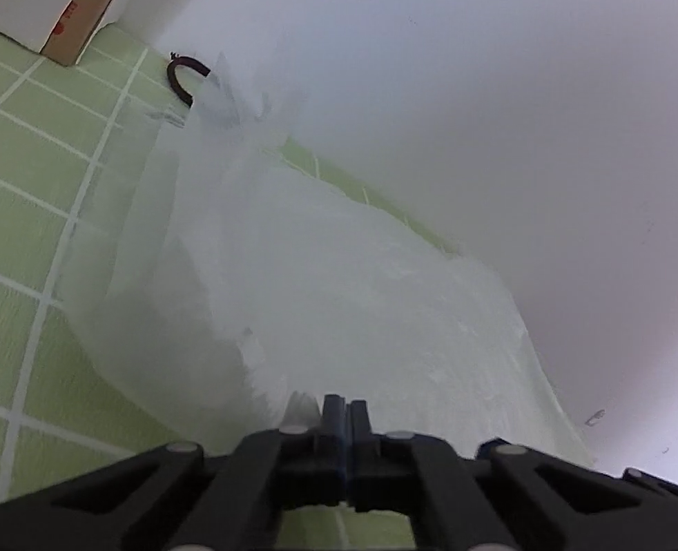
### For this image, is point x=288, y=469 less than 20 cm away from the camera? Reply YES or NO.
YES

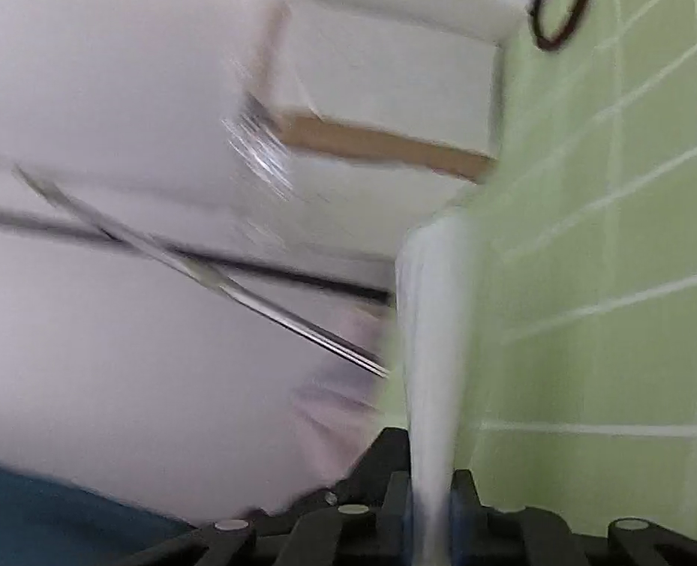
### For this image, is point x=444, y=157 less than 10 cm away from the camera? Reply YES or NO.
NO

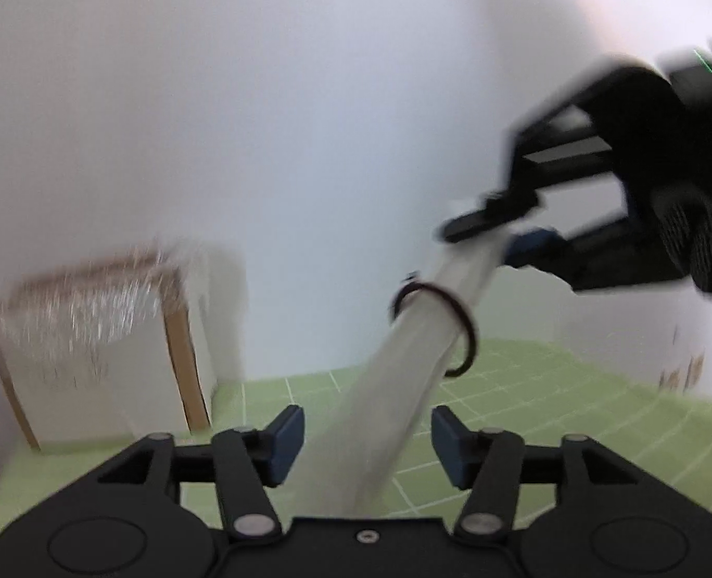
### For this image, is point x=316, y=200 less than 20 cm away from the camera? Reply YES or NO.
NO

